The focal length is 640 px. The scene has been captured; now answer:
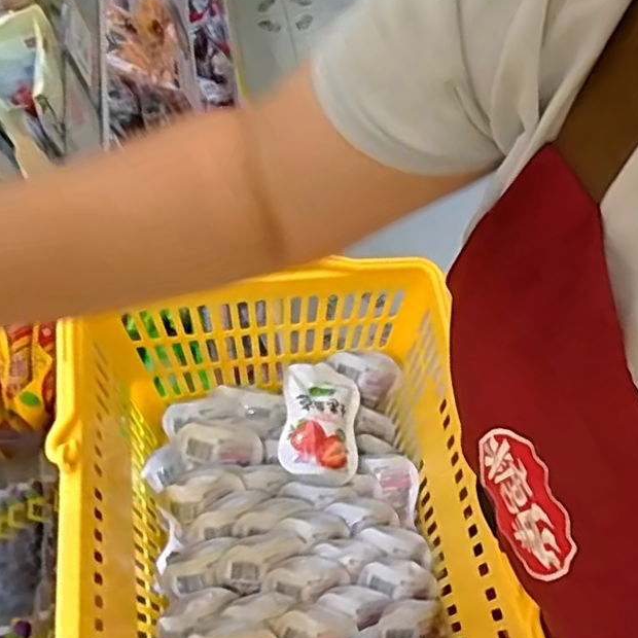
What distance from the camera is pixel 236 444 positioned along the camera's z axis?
2.041 ft

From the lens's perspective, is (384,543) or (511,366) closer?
(511,366)

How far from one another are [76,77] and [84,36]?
0.273ft

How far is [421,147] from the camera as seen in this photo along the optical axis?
11.50 inches

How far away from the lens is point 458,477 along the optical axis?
522 millimetres

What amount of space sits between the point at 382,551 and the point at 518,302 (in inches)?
16.20

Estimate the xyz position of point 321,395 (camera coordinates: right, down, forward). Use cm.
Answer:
(0.6, 8.0, 65.8)

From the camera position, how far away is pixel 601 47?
0.206 metres

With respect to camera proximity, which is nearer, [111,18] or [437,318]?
[437,318]

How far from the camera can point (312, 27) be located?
6.967 feet

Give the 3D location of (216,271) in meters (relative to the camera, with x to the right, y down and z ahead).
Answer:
(-0.053, -0.025, 0.367)

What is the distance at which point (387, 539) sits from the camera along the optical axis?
0.613 meters

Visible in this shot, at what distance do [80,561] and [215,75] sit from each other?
1115mm

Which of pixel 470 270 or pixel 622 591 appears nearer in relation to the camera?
pixel 622 591

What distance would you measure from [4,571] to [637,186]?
49.8 centimetres

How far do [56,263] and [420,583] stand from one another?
1.471 ft

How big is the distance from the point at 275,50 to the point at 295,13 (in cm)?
22.8

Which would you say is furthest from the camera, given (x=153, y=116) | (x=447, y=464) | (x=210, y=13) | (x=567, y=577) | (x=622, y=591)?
(x=210, y=13)

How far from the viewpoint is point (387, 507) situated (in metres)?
0.633

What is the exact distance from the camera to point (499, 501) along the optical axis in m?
0.313

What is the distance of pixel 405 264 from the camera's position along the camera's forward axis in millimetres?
581

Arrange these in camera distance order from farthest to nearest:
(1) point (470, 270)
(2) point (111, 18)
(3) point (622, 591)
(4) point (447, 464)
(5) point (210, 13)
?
(5) point (210, 13), (2) point (111, 18), (4) point (447, 464), (1) point (470, 270), (3) point (622, 591)

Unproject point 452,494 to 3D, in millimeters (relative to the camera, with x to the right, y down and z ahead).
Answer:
(118, 155, 541)
